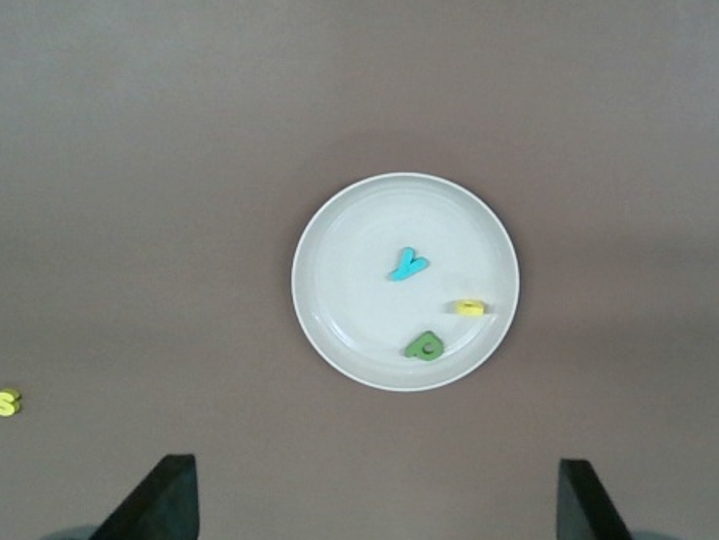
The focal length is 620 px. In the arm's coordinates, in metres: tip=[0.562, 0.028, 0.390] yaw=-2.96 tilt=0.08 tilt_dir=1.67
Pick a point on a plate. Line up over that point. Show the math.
Plate: pixel (404, 246)
Going straight down, the gripper lands at: (409, 232)
Error right in the picture ≈ -0.004 m
Error up in the picture ≈ -0.012 m
Picture right, in the arm's axes = (cos(yaw), sin(yaw)) = (cos(-2.96), sin(-2.96)) = (-0.984, -0.181)
Picture up, in the arm's axes = (-sin(yaw), cos(yaw)) = (0.181, -0.984)
Move = error right × picture right + error up × picture up = -0.004 × (-0.984, -0.181) + (-0.012) × (0.181, -0.984) = (0.002, 0.013) m
New position = tip + move = (0.562, 0.028) + (0.002, 0.013) = (0.564, 0.041) m
Distance to move = √(0.002² + 0.013²) = 0.013 m
Lined up before the move (within 0.02 m)? 0.013 < 0.02, so yes
